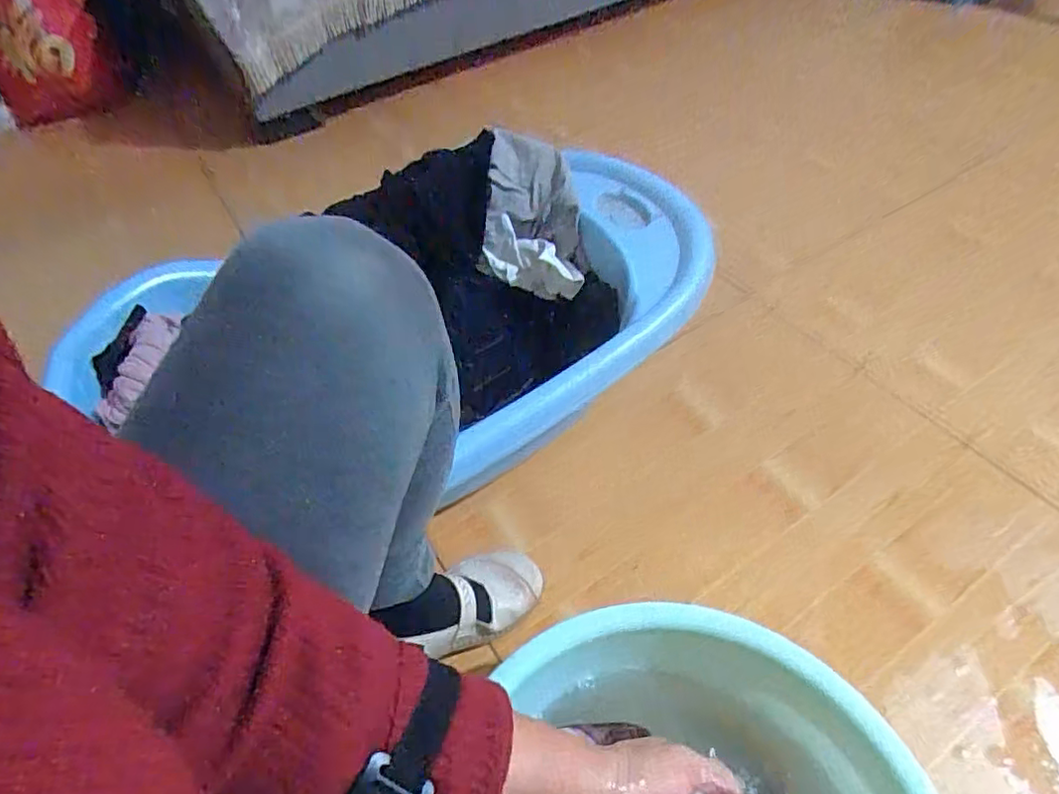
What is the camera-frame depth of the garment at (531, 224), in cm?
82.5
